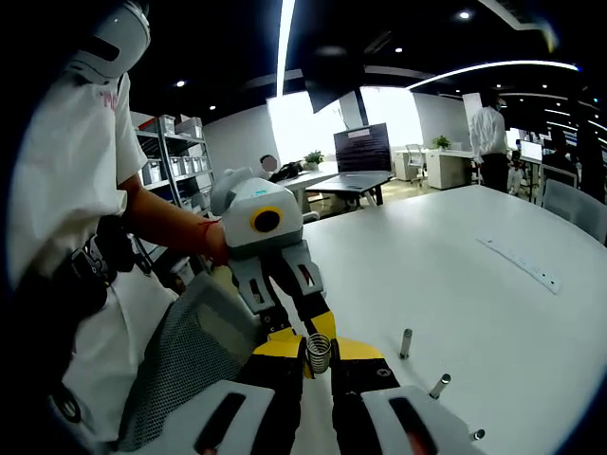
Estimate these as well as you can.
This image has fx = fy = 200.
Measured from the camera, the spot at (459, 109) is 141.3 inches away.
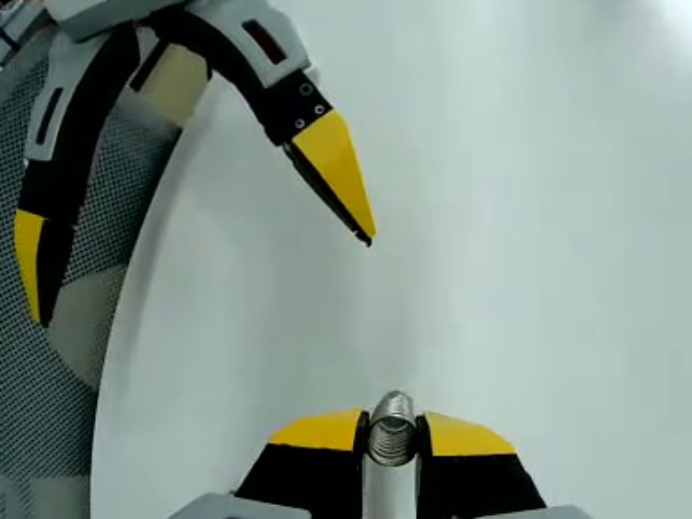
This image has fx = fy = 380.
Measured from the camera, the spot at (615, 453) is 6.5 inches away.
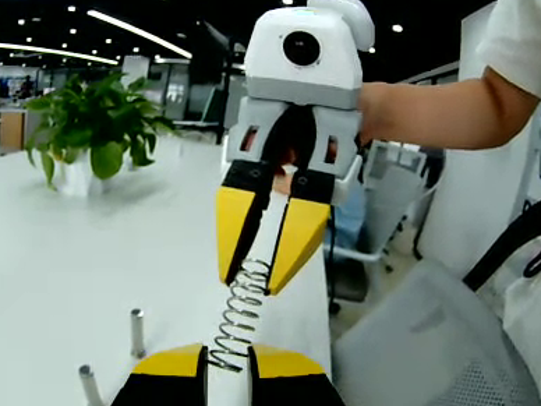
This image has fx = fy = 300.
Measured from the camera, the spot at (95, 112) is 20.5 inches away.
